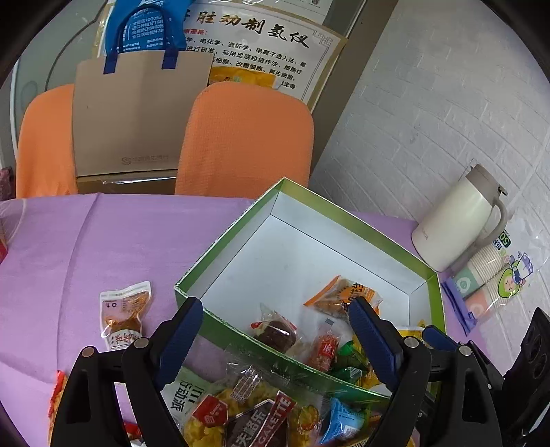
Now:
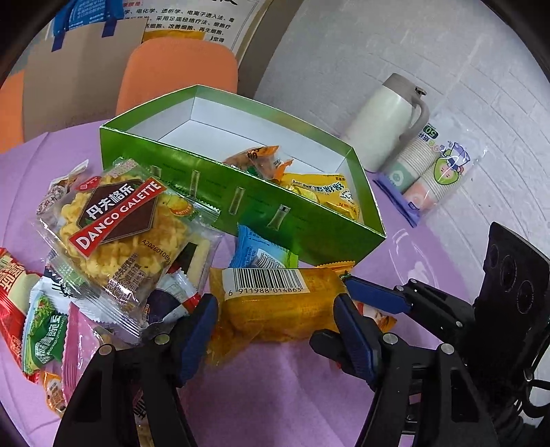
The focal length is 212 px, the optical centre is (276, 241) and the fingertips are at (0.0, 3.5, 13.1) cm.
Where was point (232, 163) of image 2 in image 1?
[324, 307]
